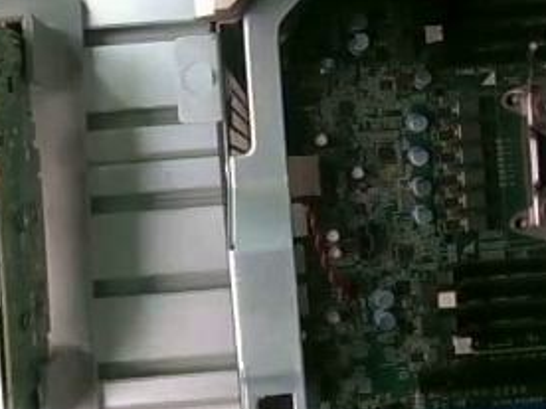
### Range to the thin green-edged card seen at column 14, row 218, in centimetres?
31.2 centimetres

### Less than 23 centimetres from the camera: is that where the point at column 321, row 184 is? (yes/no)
no

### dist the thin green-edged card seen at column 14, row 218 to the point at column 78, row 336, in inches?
3.3 inches

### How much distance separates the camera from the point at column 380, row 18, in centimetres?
34.7 centimetres

